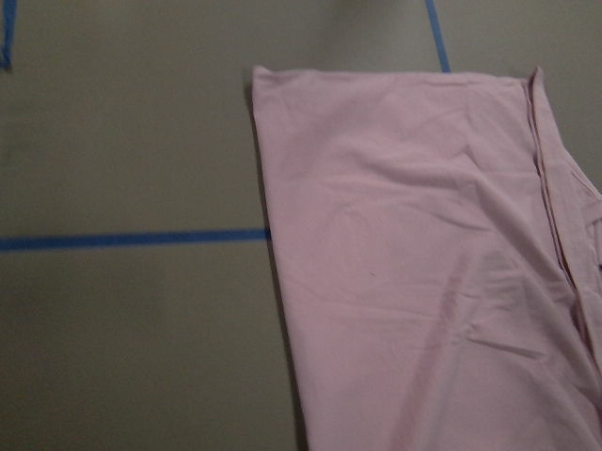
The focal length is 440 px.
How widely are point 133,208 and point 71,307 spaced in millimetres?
80

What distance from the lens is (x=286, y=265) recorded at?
0.336 meters

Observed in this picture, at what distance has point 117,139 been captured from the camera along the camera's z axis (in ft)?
1.080

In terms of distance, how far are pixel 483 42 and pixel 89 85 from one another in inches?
15.01

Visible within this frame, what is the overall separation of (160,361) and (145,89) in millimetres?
208

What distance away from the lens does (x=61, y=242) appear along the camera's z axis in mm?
302

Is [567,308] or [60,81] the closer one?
[60,81]

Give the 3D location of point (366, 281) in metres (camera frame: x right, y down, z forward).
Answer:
(0.052, 0.043, 0.350)

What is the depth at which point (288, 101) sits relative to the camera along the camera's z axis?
375mm

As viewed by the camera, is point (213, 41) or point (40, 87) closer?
point (40, 87)

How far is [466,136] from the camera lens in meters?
0.413

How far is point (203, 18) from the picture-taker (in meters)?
0.377

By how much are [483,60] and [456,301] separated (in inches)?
9.95

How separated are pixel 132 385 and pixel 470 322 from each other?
0.265 metres

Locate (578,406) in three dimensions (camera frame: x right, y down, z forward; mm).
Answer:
(237, 152, 371)

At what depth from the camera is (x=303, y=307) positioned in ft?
1.084

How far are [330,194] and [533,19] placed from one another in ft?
1.098

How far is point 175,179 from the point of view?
0.333 m

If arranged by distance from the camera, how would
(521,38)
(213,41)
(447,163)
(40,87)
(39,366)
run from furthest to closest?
(521,38)
(447,163)
(213,41)
(40,87)
(39,366)

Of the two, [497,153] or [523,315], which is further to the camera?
[497,153]

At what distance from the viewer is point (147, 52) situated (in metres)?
0.355

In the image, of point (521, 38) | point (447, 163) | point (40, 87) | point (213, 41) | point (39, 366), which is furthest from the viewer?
point (521, 38)

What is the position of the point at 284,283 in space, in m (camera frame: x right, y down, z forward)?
(-0.013, 0.042, 0.332)
